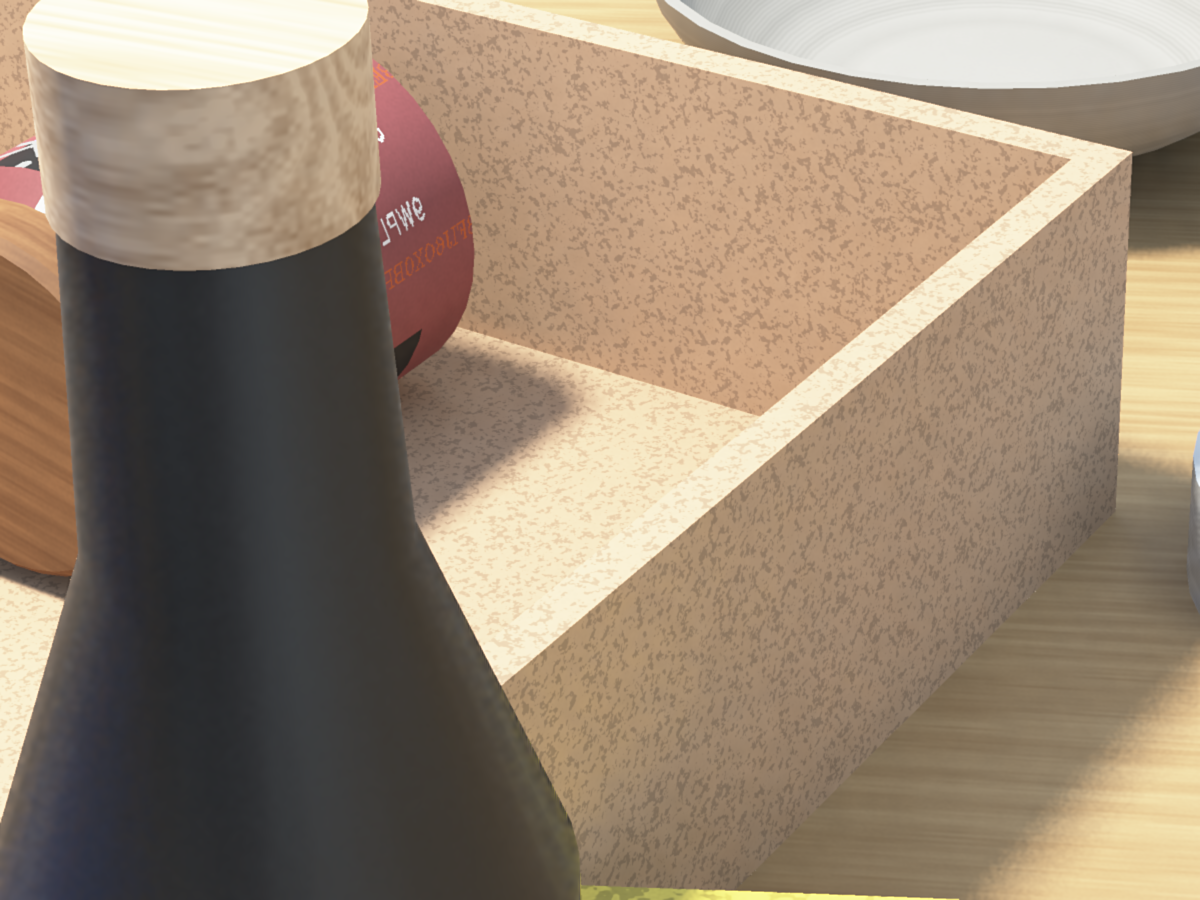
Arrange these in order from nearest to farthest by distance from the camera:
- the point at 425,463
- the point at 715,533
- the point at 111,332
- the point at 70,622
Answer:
1. the point at 111,332
2. the point at 70,622
3. the point at 715,533
4. the point at 425,463

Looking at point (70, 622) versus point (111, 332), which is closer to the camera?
point (111, 332)

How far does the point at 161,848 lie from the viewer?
329 mm

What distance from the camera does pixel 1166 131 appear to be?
0.76m

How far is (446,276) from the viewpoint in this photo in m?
0.68

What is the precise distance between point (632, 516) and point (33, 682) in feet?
0.39

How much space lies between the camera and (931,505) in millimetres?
602

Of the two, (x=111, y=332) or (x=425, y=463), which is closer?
(x=111, y=332)

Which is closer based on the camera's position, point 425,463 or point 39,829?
point 39,829

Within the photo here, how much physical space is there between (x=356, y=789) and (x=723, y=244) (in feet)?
1.21

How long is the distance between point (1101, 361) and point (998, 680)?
2.53 inches

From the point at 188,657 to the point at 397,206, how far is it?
0.35 meters

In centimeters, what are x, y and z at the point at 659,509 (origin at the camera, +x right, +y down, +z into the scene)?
(0.9, 0.9, 53.6)

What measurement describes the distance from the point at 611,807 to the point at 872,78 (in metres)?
0.26

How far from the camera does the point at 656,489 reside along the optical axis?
680 millimetres

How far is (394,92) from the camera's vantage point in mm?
677

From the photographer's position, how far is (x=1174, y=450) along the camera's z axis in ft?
2.27

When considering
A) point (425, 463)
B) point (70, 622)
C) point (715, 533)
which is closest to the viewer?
point (70, 622)

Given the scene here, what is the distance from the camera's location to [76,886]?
335 millimetres

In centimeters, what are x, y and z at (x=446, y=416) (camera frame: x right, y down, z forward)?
(-3.0, -0.7, 70.7)

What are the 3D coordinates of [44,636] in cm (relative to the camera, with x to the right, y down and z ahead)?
(-10.0, 3.4, 64.3)

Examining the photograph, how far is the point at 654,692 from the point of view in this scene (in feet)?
1.76

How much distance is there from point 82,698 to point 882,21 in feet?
1.82
